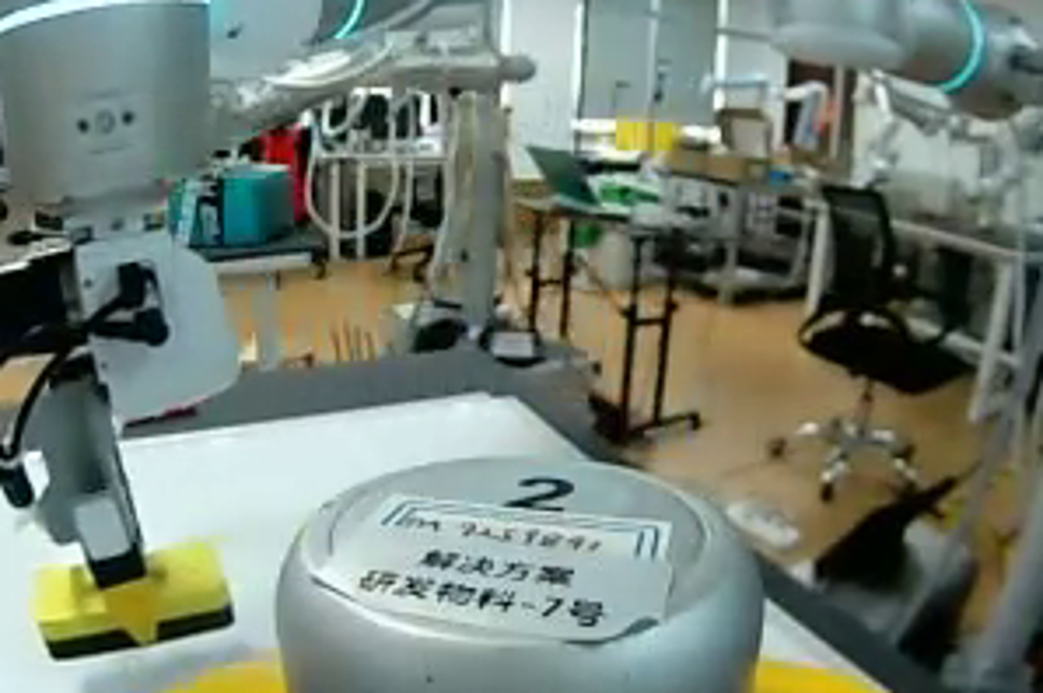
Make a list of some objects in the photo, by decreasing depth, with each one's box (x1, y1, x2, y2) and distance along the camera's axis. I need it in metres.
- laptop: [525, 147, 626, 214], 2.642 m
- black office chair: [770, 186, 966, 500], 2.212 m
- teal box: [220, 164, 294, 245], 1.548 m

